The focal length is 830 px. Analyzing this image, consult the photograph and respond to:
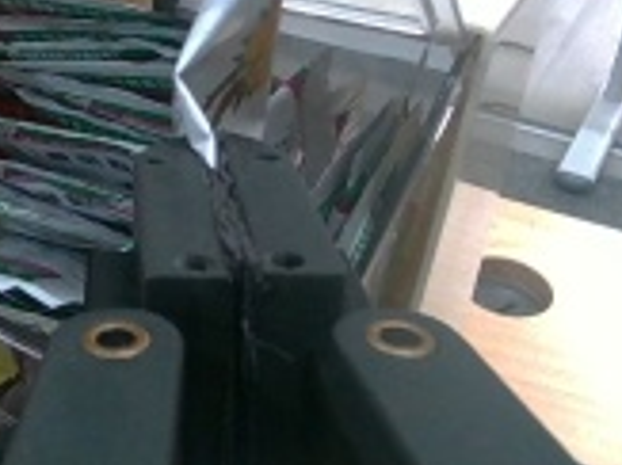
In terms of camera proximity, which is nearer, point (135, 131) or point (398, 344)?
point (398, 344)

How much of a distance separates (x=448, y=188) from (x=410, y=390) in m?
0.112

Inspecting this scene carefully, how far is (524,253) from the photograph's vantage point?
0.524 meters

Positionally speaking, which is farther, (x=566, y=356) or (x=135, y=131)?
(x=566, y=356)

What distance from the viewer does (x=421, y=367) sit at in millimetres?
71

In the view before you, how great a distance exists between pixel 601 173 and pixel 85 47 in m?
1.746

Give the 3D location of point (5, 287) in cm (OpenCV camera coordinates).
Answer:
(-6.5, 1.2, 16.9)

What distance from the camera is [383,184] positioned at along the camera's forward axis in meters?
0.170

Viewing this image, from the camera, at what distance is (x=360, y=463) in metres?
0.068

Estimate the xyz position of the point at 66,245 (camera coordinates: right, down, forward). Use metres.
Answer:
(-0.056, 0.003, 0.185)

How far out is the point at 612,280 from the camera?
1.684 feet

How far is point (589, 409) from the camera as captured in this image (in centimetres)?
43.5

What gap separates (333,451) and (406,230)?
0.334 ft

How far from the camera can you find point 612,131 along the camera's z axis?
1858 mm

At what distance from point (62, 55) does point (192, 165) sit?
121mm

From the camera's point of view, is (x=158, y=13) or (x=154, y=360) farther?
(x=158, y=13)

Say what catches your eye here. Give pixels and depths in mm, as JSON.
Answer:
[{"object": "box", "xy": [425, 173], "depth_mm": 170}]

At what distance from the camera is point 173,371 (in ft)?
0.215
